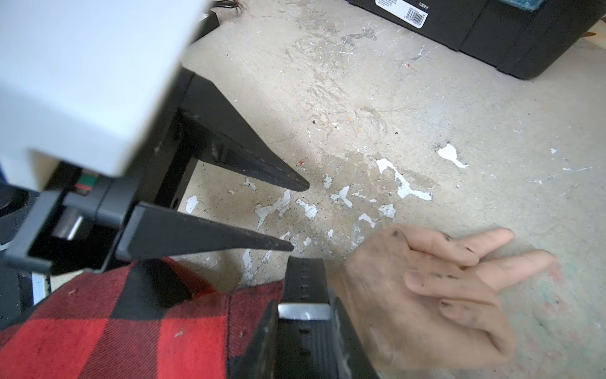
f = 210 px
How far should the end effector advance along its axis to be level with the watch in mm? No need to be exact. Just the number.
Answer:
9
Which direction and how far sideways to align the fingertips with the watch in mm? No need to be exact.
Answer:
1 to the right
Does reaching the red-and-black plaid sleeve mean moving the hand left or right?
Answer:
left
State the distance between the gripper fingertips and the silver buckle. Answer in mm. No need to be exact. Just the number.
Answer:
9
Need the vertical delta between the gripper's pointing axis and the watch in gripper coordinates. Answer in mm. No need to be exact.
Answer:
5 up
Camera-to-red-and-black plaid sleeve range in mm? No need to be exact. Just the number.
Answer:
105
